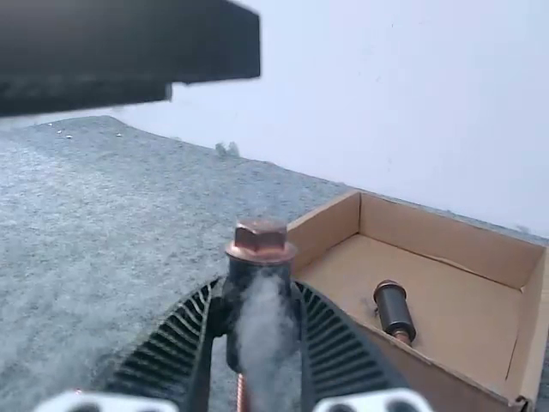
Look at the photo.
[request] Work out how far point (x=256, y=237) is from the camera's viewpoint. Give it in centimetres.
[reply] 11.0 cm
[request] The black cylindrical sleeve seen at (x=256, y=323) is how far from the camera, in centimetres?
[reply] 11.0 cm
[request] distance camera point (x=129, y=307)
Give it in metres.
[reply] 0.239 m
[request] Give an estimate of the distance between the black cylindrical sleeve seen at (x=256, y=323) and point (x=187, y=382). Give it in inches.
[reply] 1.2 in
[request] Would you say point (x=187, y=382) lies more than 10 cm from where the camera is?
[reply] no
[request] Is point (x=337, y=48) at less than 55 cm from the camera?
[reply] yes
